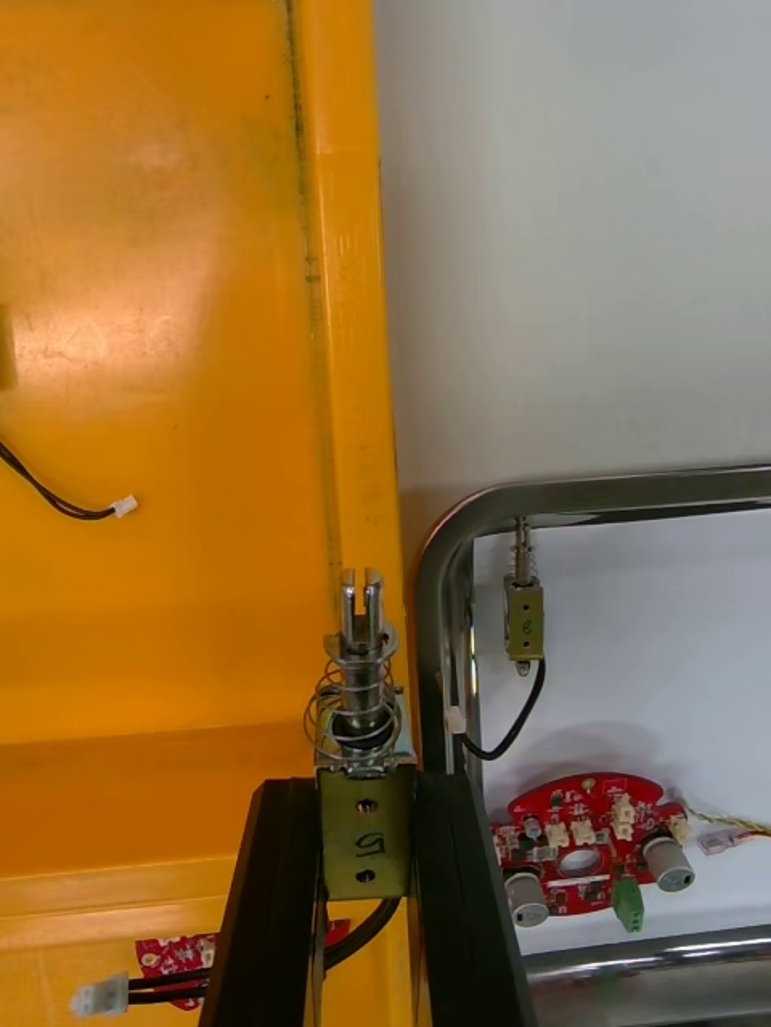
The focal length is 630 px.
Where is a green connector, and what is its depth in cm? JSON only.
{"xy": [627, 901], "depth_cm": 27.8}
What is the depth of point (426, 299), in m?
0.227
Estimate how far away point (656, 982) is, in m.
0.287
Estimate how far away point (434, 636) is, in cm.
23.7
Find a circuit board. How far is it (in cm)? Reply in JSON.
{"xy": [577, 840], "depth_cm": 26.6}
